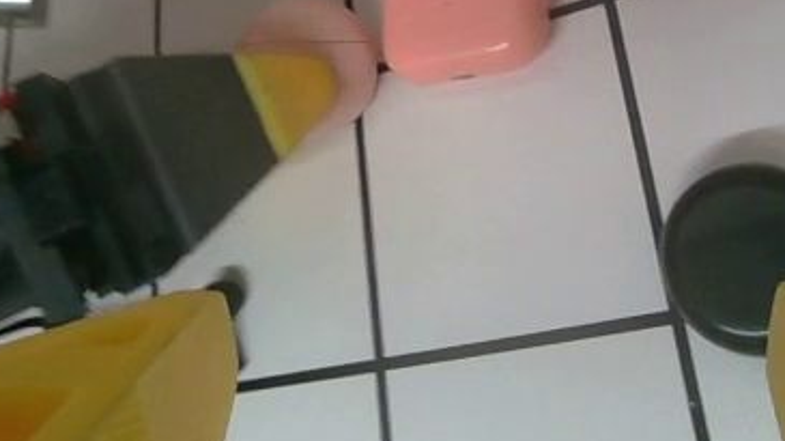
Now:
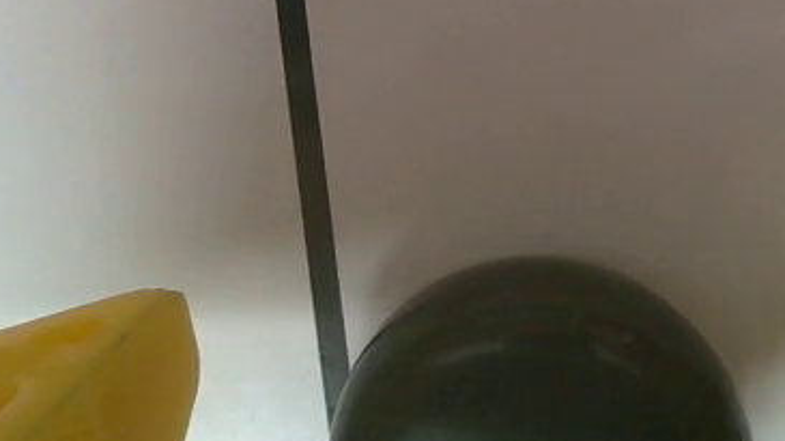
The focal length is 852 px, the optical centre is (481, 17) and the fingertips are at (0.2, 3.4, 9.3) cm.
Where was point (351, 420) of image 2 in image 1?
[686, 245]
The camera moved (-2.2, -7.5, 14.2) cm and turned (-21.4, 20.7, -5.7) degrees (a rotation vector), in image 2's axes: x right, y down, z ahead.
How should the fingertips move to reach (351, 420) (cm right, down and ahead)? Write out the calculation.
Match in image 1: (686, 245)
Lens distortion: small
With the camera's turn undone = (686, 245) rotated by (21.4, -20.7, 5.7) degrees = (363, -80)
Parallax in y = -80 - 420 = -500 px
Pixels from centre = -80 - 17 = -97 px
Depth = (focal length * move down - pixels from centre * move ahead) / parallax = (852 * (-7.5) - (-97) * 14.2) / (-500) = (-6390 - (-1377.4)) / (-500) = -5012.6 / (-500) = 10.0 cm
Right of the camera = (x - centre x) * depth / focal length = (351 - 481) * 10.0 / 852 = -1.5 cm
Down from the camera = (y - centre y) * depth / focal length = (420 - 17) * 10.0 / 852 = 4.7 cm
Offset = (right, down, depth) - fingertips = (-1.5, 4.7, 10.0) - (0.2, 3.4, 9.3) = (-1.7, 1.3, 0.7) cm
Between the fingers? maybe
